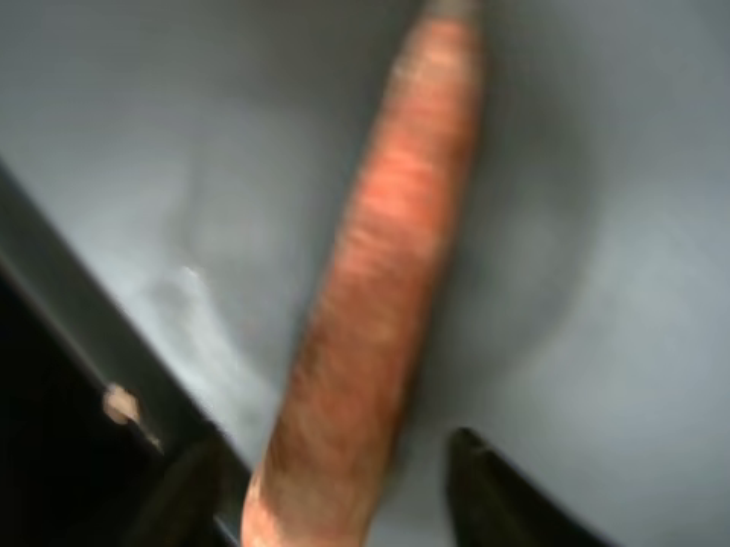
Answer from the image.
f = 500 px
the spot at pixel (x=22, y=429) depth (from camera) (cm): 11.1
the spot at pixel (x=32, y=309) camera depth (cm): 11.9
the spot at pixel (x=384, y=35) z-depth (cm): 9.8
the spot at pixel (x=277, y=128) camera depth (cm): 10.4
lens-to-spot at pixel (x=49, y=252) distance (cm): 11.6
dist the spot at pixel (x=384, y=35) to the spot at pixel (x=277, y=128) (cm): 2.8
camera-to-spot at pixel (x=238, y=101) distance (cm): 10.4
